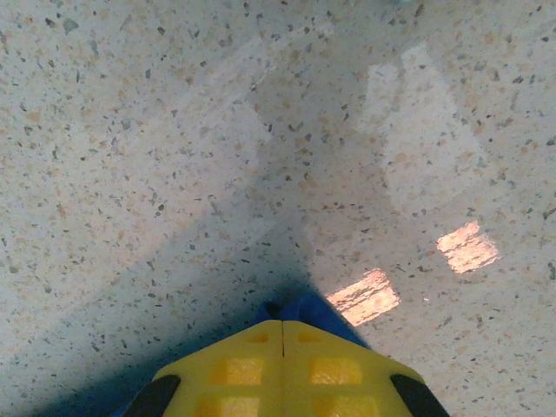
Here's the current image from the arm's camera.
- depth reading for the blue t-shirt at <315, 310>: 13.6 centimetres
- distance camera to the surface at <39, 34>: 11.6 centimetres
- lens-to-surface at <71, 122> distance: 12.6 centimetres
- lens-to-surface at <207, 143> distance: 12.3 centimetres
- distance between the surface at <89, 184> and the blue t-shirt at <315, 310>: 10.3 centimetres
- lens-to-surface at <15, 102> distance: 12.5 centimetres
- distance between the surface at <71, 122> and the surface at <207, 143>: 5.2 centimetres
